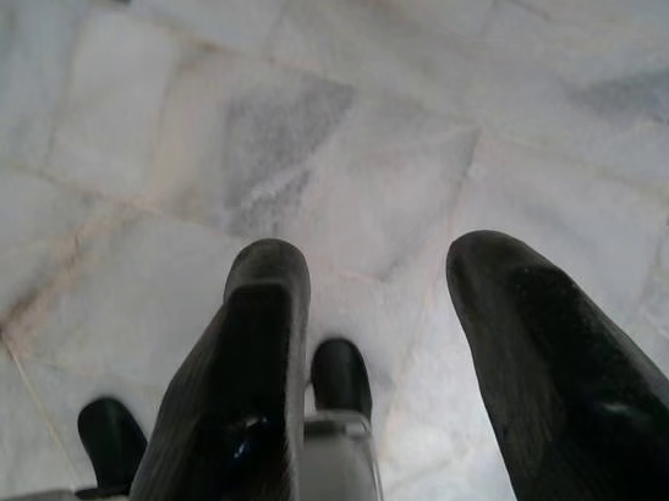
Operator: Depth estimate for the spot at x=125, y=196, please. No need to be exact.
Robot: ~67 centimetres
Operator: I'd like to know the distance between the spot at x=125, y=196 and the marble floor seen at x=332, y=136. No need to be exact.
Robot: ~30 centimetres
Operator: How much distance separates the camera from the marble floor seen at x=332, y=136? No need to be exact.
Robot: ~67 centimetres
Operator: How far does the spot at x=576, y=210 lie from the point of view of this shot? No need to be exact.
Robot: ~67 centimetres
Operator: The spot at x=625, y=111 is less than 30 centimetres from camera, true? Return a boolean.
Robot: False
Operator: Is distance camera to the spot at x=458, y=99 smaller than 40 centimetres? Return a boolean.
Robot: False
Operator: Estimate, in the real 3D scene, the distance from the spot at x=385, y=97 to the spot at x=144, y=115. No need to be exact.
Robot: ~34 centimetres
